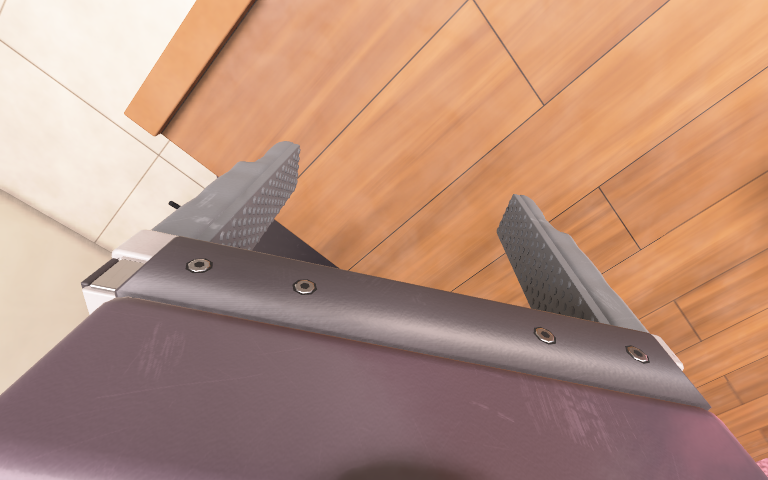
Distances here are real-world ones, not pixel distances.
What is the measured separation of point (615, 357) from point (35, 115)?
145.3 cm

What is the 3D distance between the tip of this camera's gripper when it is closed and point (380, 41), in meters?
0.189

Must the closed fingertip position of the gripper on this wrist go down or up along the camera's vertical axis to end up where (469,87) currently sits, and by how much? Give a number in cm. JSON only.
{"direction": "up", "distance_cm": 11.7}

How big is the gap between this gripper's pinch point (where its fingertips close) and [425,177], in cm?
19.5

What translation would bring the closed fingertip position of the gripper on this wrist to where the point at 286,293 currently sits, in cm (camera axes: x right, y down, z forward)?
(-2.9, 3.6, -11.7)

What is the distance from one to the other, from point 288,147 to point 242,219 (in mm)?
65

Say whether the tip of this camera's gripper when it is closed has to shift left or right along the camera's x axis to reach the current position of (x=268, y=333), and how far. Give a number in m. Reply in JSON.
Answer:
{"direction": "left", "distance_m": 0.029}

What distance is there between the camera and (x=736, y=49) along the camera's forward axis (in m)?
0.320

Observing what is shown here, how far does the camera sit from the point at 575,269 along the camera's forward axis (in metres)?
0.123

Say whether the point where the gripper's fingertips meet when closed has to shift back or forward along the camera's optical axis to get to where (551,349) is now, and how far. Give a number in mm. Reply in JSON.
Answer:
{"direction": "back", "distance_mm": 114}

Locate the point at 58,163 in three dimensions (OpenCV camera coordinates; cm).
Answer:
(-100.5, -23.6, 107.7)

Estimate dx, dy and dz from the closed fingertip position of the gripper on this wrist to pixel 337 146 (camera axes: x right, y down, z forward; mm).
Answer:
(-57, -68, 166)

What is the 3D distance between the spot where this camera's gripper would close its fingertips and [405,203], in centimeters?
20.4

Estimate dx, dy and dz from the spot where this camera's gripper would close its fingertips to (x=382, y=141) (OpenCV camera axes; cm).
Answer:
(-1.2, -7.2, 16.5)

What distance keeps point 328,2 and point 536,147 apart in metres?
0.238

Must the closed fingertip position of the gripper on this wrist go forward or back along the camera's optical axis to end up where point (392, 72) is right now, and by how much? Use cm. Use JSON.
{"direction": "forward", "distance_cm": 13.3}

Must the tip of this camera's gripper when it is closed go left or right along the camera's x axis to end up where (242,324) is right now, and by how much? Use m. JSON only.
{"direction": "left", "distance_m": 0.033}

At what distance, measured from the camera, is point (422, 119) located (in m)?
0.340

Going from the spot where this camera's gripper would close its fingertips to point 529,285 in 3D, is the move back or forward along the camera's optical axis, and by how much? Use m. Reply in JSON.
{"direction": "back", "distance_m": 0.039}

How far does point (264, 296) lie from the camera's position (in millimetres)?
65
